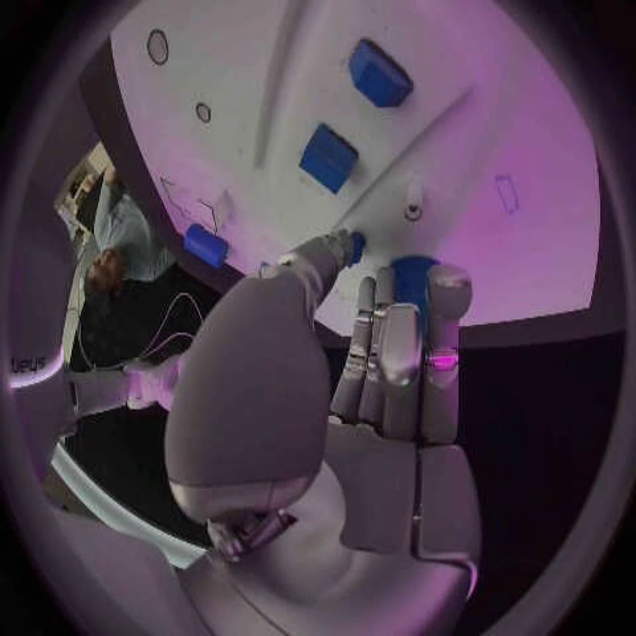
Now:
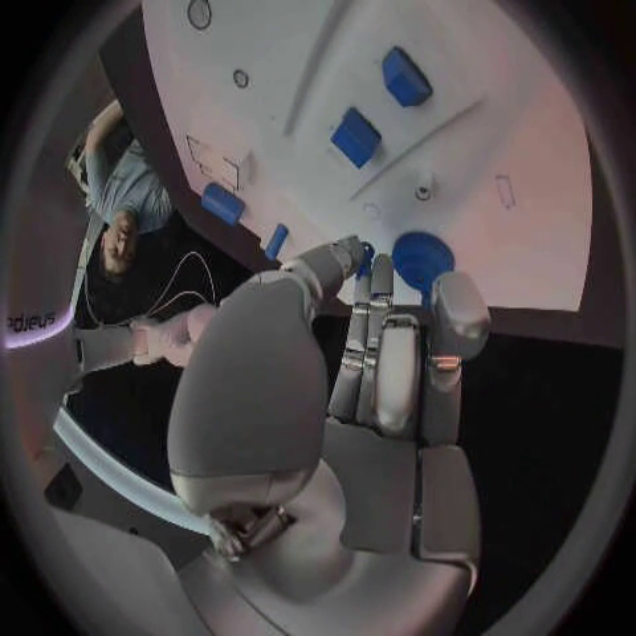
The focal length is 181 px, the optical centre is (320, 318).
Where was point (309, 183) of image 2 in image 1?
[287, 217]
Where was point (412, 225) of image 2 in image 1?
[404, 251]
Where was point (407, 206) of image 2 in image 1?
[396, 229]
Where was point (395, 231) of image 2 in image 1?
[385, 258]
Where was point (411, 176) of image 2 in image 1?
[398, 194]
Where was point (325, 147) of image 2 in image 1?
[297, 176]
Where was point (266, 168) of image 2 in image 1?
[243, 206]
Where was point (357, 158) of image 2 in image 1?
[332, 182]
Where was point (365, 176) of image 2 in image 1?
[345, 203]
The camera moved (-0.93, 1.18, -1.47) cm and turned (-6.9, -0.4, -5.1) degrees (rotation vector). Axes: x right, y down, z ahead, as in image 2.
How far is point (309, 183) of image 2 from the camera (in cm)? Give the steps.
Same point in image 1: (287, 217)
Lens distortion: too large to triangulate
Estimated depth ≈ 14.1 cm
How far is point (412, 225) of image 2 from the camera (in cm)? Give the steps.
Same point in image 1: (404, 251)
Lens distortion: too large to triangulate
Estimated depth ≈ 12.3 cm
